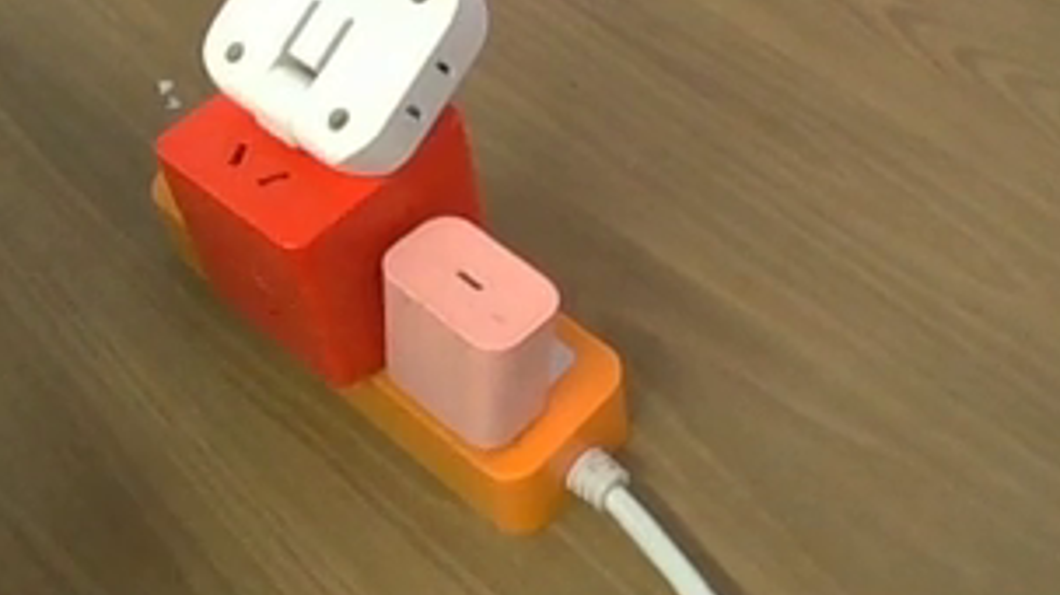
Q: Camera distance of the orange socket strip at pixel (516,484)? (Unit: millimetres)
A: 348 mm
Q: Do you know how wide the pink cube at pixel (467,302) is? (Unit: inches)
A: 2.0 in
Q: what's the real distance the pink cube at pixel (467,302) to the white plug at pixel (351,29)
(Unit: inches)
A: 2.8 in
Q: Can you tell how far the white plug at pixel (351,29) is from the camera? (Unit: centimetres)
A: 33.1 cm
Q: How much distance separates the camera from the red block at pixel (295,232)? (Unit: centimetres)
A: 32.4 cm
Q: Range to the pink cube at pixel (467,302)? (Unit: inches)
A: 12.9 in
